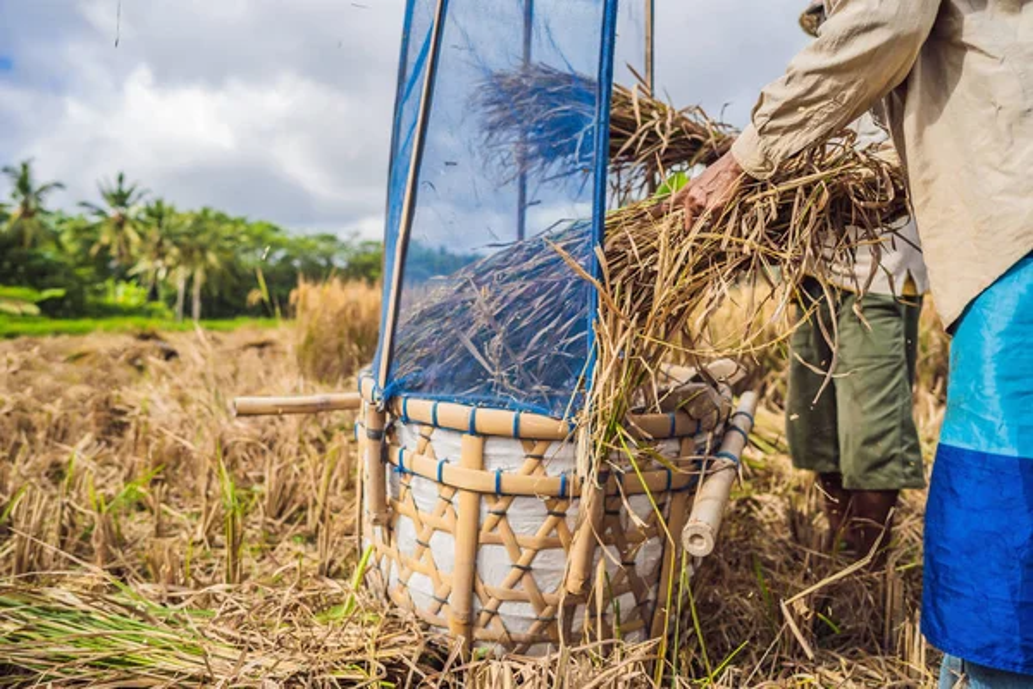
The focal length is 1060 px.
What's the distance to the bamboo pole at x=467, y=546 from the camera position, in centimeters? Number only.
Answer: 208.6
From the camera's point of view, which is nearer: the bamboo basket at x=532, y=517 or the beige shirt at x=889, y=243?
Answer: bamboo basket
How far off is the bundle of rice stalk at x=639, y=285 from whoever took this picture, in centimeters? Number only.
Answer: 204.4
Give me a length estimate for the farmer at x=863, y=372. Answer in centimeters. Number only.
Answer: 137.7
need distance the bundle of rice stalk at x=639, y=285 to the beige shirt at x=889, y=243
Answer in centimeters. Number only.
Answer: 88.8
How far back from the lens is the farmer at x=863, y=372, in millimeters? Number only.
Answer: 2663
